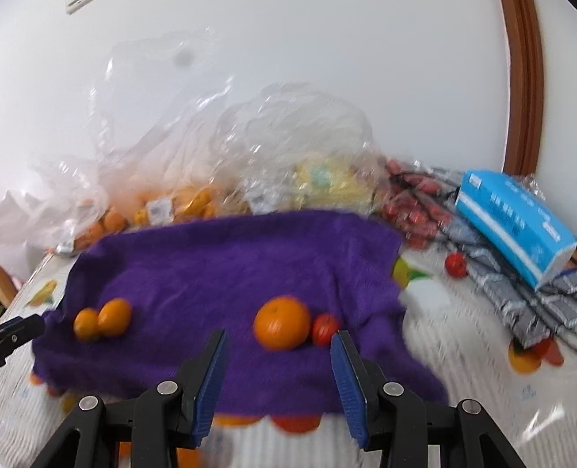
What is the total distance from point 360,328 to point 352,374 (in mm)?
117

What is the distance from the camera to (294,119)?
0.25 m

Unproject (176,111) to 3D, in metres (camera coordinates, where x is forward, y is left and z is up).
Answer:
(0.246, 0.113, 0.130)

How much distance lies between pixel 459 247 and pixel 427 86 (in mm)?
307

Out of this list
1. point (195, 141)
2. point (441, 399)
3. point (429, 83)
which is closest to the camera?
point (441, 399)

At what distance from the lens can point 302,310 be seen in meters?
0.20

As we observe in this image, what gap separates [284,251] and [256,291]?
0.07m

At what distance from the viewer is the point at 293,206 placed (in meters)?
0.33

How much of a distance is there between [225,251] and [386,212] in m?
0.20

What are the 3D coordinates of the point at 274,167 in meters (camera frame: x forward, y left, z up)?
(0.307, 0.016, 0.076)

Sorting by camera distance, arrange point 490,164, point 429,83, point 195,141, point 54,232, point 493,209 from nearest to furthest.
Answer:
point 493,209 → point 195,141 → point 54,232 → point 429,83 → point 490,164

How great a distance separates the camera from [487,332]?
0.18 meters

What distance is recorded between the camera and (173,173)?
339mm

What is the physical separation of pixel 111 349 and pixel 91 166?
0.864 ft

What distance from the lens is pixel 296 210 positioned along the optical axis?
1.037ft

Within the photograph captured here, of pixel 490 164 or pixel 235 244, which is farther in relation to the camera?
pixel 490 164

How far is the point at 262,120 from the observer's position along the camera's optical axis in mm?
256

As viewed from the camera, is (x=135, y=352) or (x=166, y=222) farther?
(x=166, y=222)

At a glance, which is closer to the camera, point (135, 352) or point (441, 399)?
point (441, 399)

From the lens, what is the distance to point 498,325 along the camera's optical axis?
18.5 cm

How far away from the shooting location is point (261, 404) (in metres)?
0.15

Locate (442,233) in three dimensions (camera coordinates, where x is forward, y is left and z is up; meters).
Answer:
(0.271, -0.172, 0.005)

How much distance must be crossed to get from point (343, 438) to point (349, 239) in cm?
18.0
